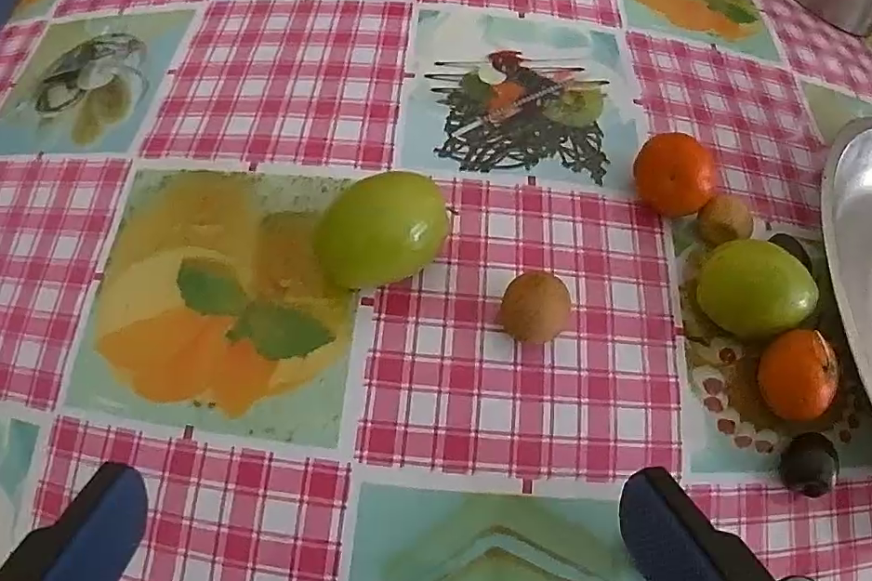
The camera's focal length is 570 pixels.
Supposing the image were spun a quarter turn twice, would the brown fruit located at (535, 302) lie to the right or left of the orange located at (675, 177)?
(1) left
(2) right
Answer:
2
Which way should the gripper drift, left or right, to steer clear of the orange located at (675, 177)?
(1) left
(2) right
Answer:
1
